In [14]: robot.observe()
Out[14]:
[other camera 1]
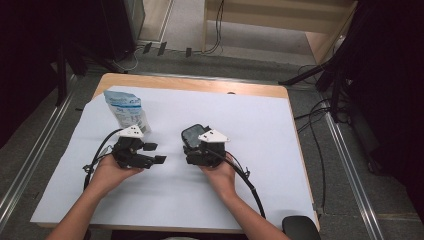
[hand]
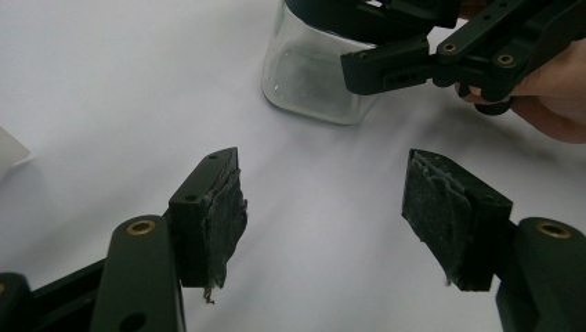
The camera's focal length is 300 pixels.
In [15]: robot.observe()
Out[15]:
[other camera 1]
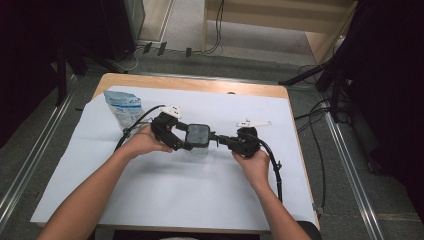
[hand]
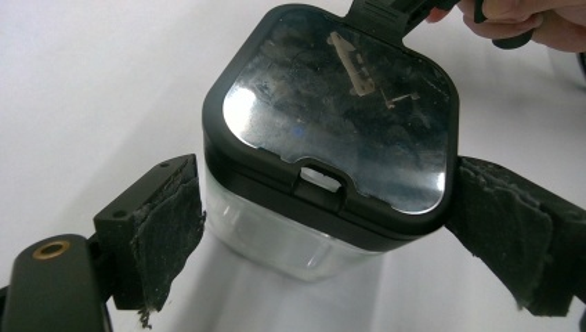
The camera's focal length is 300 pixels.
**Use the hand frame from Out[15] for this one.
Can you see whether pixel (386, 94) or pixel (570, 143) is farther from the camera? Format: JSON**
{"answer": "pixel (570, 143)"}

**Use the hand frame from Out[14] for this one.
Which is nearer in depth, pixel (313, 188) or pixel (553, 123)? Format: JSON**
{"answer": "pixel (313, 188)"}

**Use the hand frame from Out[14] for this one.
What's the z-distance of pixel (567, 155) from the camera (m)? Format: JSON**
{"answer_m": 0.251}

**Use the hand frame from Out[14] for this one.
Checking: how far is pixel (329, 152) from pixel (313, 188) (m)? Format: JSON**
{"answer_m": 0.029}

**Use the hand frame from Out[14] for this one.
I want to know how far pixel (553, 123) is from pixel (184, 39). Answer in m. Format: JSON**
{"answer_m": 0.265}

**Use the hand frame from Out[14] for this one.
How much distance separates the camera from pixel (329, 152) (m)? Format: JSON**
{"answer_m": 0.187}

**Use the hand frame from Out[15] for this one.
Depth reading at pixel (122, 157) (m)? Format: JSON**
{"answer_m": 0.156}

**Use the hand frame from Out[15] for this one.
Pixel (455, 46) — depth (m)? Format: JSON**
{"answer_m": 0.293}

